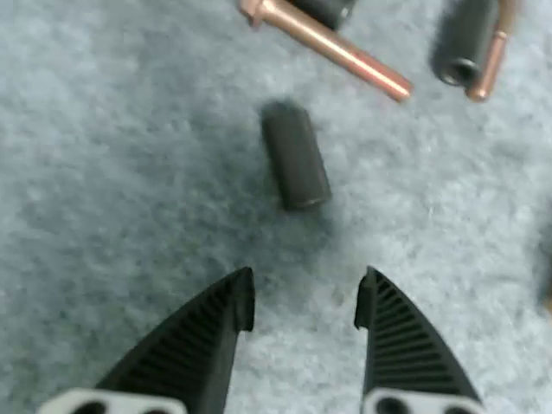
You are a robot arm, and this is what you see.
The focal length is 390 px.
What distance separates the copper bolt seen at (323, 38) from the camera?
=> 5.7 inches
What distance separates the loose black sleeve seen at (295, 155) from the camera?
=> 5.3 inches
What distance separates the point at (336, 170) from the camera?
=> 5.8 inches
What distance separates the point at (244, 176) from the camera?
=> 5.5 inches
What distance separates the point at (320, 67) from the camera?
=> 5.9 inches
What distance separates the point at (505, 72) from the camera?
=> 6.7 inches
